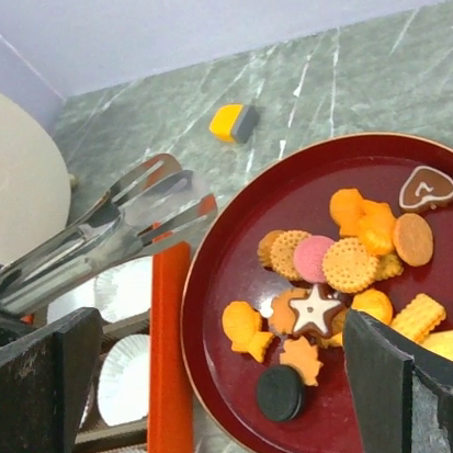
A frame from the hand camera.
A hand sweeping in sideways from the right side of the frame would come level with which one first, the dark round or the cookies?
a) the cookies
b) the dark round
a

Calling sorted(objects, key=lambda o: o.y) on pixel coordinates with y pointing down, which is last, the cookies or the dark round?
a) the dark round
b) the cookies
a

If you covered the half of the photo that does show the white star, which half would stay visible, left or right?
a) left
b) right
a

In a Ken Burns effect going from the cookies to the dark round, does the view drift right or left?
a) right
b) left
b

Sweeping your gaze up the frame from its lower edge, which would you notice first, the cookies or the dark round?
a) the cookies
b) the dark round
b

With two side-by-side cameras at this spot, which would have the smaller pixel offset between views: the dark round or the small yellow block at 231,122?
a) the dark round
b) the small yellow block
b

